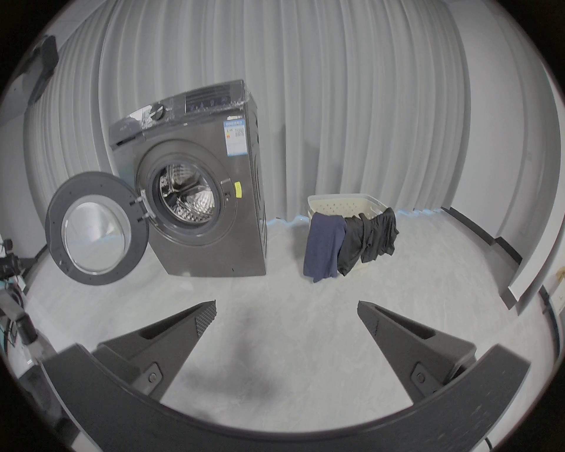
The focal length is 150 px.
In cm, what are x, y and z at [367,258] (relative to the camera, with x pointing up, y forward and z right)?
(-14.7, 63.6, 38.4)

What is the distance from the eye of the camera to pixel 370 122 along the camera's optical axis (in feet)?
2.825

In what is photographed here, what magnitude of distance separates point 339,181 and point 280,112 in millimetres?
632

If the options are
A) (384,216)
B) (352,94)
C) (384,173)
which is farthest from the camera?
(384,173)

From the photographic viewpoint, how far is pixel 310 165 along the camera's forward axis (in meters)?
1.048

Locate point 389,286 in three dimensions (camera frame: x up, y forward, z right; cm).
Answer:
(-31.8, 67.5, 55.6)

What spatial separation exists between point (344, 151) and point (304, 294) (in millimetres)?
944

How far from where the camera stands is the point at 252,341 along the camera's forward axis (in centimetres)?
50.8

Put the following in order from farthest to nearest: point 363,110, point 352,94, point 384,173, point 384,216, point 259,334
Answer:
point 384,173
point 363,110
point 352,94
point 384,216
point 259,334

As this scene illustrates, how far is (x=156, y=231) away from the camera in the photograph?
0.591 m

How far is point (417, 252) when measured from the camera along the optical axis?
852 mm

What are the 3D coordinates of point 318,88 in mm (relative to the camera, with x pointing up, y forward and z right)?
(854, 739, 221)

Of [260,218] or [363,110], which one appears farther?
[363,110]

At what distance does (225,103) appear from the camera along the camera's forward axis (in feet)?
1.187

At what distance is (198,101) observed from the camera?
350 mm

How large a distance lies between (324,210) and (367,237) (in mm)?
304

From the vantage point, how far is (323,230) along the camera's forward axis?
58.3 cm

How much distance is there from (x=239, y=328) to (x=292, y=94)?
1289mm

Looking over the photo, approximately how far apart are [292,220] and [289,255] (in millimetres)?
412

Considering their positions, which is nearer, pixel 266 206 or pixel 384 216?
pixel 384 216

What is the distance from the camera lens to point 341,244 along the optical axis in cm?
56.9

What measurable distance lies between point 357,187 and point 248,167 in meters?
0.973

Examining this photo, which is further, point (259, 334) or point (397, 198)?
point (397, 198)
